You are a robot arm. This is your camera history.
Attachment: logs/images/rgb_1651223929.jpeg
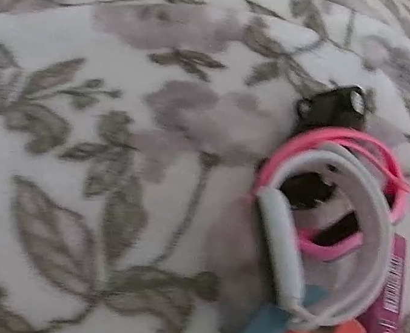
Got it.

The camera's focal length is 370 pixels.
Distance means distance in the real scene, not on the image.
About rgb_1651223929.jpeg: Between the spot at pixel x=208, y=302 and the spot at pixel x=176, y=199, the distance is 4.4 centimeters.
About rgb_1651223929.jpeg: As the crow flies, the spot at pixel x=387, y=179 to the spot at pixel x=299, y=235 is 4.6 centimeters.
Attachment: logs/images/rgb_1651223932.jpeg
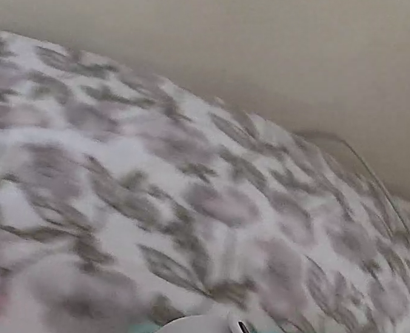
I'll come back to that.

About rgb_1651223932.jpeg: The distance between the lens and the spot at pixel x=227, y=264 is 29.7 centimeters.
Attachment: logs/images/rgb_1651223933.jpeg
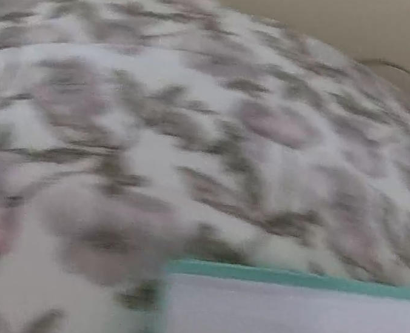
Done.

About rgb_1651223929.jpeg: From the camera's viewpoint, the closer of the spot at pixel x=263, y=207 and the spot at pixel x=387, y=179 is the spot at pixel x=263, y=207.
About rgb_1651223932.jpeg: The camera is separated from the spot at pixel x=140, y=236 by 28.2 centimeters.
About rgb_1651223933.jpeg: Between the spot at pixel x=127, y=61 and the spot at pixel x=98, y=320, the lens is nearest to the spot at pixel x=98, y=320.
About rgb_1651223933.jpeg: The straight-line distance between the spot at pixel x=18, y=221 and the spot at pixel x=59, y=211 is 2.5 centimeters.
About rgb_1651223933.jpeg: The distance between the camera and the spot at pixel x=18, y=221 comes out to 18.9 centimeters.
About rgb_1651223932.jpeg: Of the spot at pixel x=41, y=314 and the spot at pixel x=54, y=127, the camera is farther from the spot at pixel x=54, y=127.
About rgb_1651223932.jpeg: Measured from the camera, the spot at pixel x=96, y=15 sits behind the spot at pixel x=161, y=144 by 5.9 centimeters.
